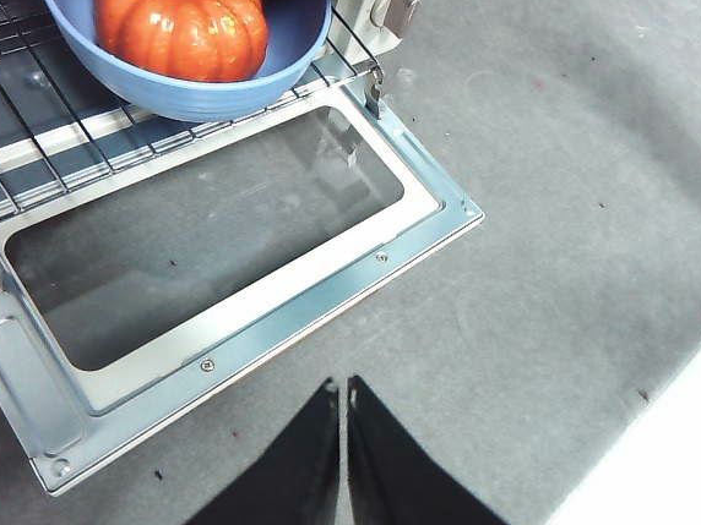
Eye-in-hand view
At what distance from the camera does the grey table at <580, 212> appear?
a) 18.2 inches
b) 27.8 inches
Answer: a)
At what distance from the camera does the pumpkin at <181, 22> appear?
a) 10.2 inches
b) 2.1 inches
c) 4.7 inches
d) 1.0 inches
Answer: a)
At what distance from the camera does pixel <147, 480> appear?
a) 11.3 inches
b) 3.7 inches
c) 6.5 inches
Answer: a)
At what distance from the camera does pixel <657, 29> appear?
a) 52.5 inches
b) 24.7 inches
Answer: b)
